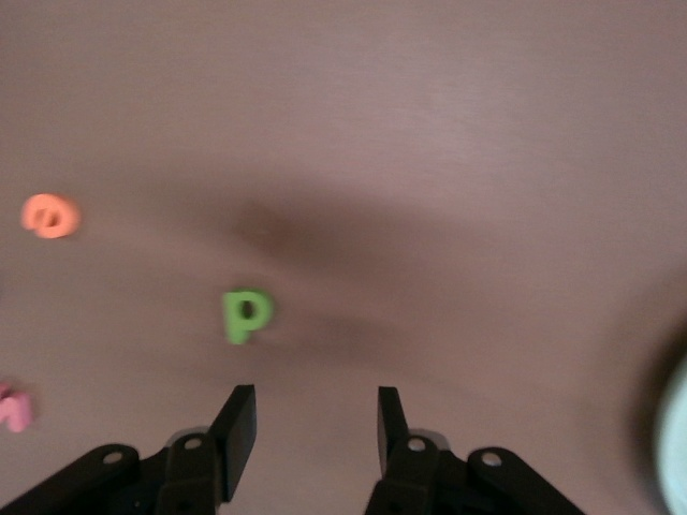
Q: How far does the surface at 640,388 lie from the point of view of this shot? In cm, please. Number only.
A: 24.3
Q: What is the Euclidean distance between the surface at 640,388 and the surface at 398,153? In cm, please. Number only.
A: 19.8
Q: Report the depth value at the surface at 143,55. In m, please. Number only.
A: 0.219
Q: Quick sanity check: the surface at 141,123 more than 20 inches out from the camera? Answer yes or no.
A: No
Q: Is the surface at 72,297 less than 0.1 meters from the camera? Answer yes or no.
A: No
